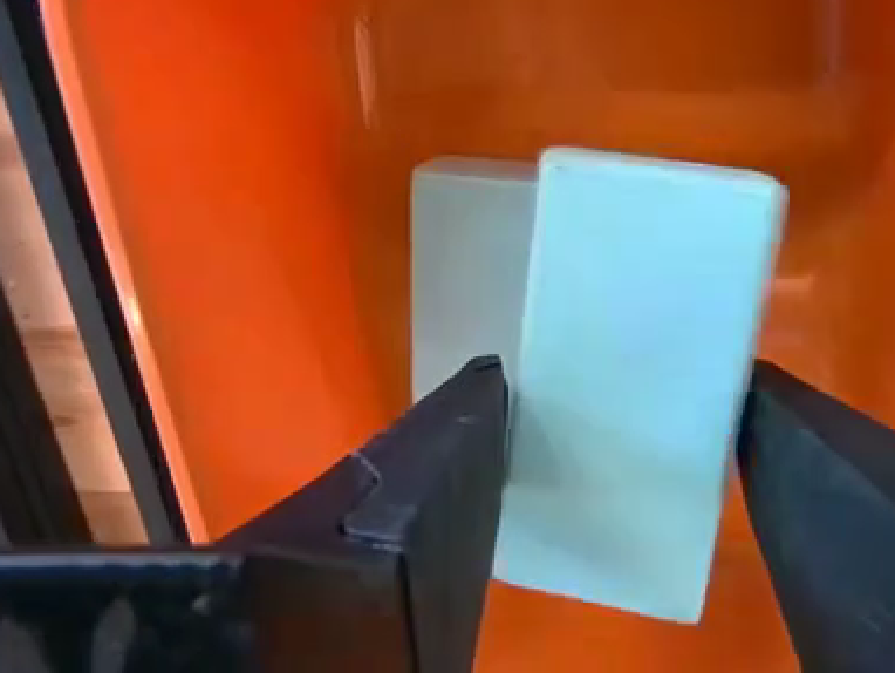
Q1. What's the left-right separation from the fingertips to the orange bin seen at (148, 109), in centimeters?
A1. left: 5.7 cm

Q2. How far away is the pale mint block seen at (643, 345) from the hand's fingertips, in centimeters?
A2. 1.9 cm

